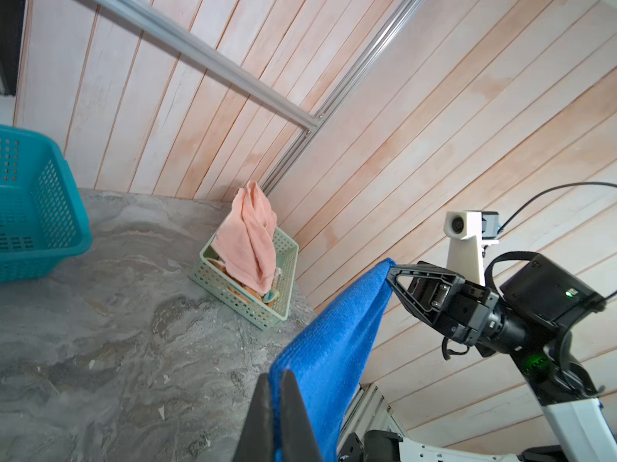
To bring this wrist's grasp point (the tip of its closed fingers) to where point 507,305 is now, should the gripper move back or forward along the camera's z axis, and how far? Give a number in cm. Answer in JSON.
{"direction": "forward", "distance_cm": 26.6}

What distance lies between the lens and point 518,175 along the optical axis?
698 millimetres

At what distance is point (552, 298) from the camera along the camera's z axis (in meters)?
0.328

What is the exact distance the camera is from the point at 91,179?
1.784 ft

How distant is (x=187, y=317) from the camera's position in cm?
52.3

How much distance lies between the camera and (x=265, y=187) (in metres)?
1.012

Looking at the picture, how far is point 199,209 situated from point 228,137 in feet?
0.729

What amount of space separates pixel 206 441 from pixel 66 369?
243 mm

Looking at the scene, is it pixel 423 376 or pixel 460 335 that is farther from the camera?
pixel 423 376

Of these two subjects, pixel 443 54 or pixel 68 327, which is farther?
pixel 443 54

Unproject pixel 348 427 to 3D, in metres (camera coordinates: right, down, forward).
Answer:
(0.097, 0.463, 0.658)

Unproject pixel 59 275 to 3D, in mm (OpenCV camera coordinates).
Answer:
(-435, 73, 399)

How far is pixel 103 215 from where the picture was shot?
0.527 meters

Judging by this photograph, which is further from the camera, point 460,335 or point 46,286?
point 46,286

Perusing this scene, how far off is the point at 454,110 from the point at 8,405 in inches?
40.32

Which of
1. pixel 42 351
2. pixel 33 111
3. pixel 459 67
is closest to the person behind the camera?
pixel 42 351

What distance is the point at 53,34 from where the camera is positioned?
0.357 metres

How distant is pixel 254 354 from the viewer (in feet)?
1.929

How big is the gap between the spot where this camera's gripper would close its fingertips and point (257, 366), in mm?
548

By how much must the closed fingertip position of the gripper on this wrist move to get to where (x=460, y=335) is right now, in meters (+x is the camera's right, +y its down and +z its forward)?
(0.175, 0.053, 0.210)

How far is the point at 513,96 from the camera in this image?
696 millimetres

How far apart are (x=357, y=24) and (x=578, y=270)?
76.5 cm

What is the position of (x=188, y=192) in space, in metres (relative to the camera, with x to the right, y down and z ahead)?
(-0.380, -0.112, 0.776)

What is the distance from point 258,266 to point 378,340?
1.474 feet

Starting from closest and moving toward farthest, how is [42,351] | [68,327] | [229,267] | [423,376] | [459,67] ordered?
1. [42,351]
2. [68,327]
3. [229,267]
4. [459,67]
5. [423,376]

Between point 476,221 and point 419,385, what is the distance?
65.7 cm

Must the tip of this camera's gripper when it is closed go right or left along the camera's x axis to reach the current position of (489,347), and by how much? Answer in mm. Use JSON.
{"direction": "right", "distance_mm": 248}
